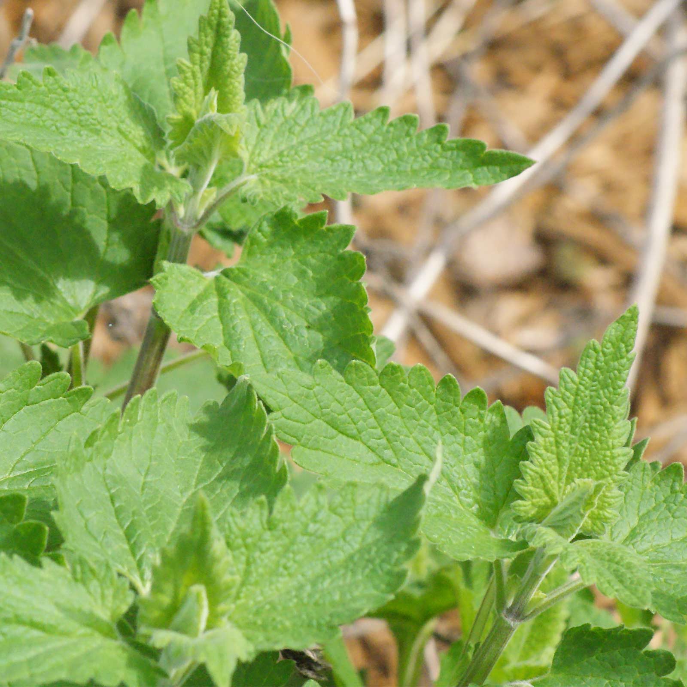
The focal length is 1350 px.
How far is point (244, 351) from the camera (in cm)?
20.1
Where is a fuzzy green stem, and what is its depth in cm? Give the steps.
Location: (156, 326)
Edge pixels: (123, 409), (182, 229)
Apparent size = √((182 − 123)² + (409 − 229)²) = 189 px
True size ≈ 3.1 cm
Distance from the camera = focal length × true size ÷ apparent size = 1350 × 3.1 ÷ 189 = 22.1 cm
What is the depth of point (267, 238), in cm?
21.0
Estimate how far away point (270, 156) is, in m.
0.211
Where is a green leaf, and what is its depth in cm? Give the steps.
Location: (357, 153)
Edge pixels: (246, 146), (530, 163)
Apparent size = √((530 − 246)² + (163 − 146)²) = 285 px
True size ≈ 4.4 cm
Distance from the camera = focal length × true size ÷ apparent size = 1350 × 4.4 ÷ 285 = 20.8 cm
